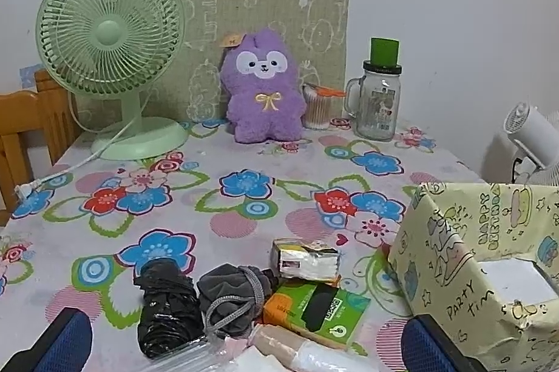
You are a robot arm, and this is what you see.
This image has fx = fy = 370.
Tell me the width of the purple plush seen at (258, 72) in the real world. [cm]
=> 12.2
hey which is further back, the fan seen at (110, 20) or the purple plush seen at (258, 72)
=> purple plush
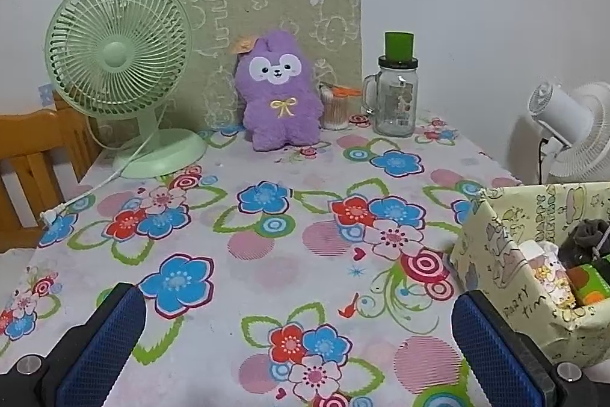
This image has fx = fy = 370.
Tell me the width of the purple plush toy seen at (274, 76) in the real world. [cm]
=> 11.9
hey which is further back, the green desk fan seen at (120, 36) or the green lid seen at (397, 41)
=> green lid
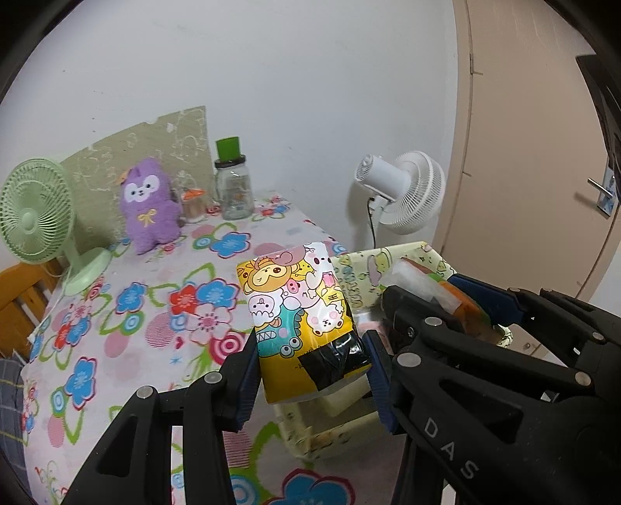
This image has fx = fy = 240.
Tell me the width of the yellow cartoon tissue pack seen at (309, 344) in the real world. [cm]
=> 4.5
hey which is further back, the green lid seen at (227, 148) or the yellow cartoon tissue pack seen at (309, 344)
=> green lid
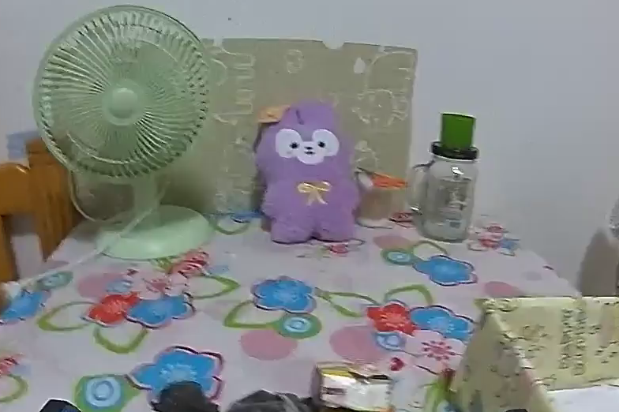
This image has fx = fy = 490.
hey which is further back, the fan seen at (122, 83) or the purple plush seen at (302, 154)
=> purple plush
